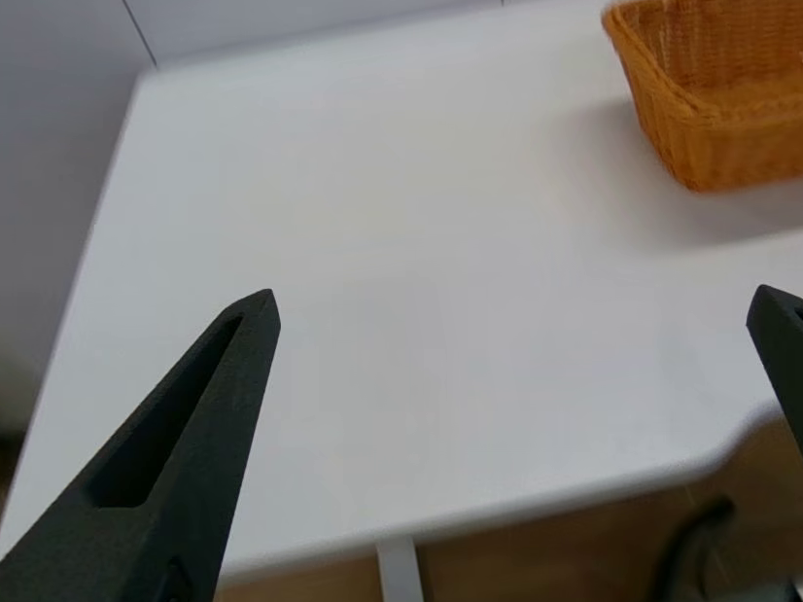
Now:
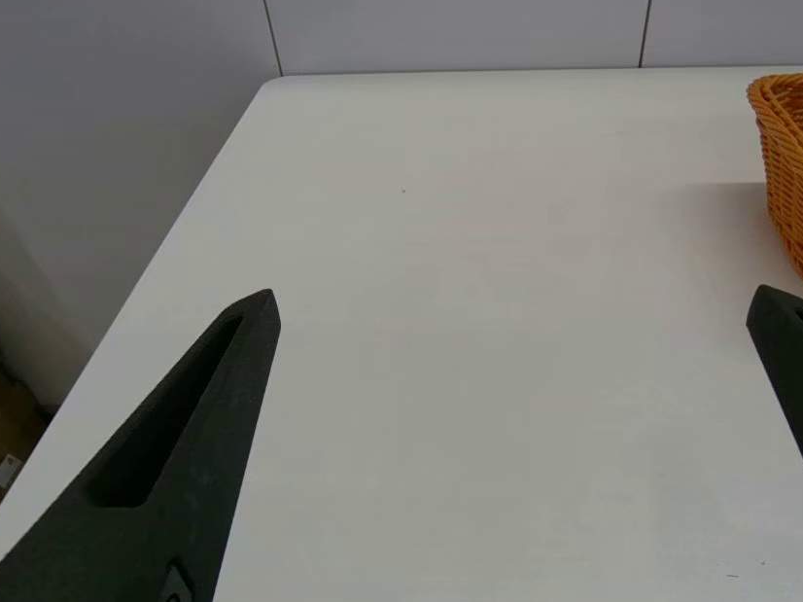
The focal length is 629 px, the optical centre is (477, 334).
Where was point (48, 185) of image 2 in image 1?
out of view
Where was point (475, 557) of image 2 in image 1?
[433, 469]
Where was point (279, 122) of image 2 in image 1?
[170, 114]
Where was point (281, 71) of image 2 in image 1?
[153, 58]
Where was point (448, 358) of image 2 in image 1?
[379, 311]
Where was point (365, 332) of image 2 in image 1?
[300, 303]
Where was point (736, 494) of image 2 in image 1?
[633, 374]
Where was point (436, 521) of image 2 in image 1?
[395, 449]
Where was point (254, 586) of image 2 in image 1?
[257, 533]
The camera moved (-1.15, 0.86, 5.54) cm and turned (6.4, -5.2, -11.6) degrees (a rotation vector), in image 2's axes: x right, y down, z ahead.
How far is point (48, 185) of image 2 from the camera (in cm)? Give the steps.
Same point in image 1: out of view, so can't triangulate
Depth: about 79.0 cm
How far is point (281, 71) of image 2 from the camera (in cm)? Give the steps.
Same point in image 1: (153, 58)
Lens distortion: small
Without the rotation = (153, 58) rotated by (-6.4, 5.2, 11.6) degrees = (284, 98)
Shift in y = 98 - 71 = 27 px
Pixels from centre = 98 - 334 = -236 px
Depth = (focal length * move down - pixels from centre * move ahead) / shift = (629 * 0.86 - (-236) * 5.54) / 27 = (540.94 - (-1307.44)) / 27 = 1848.38 / 27 = 68.5 cm
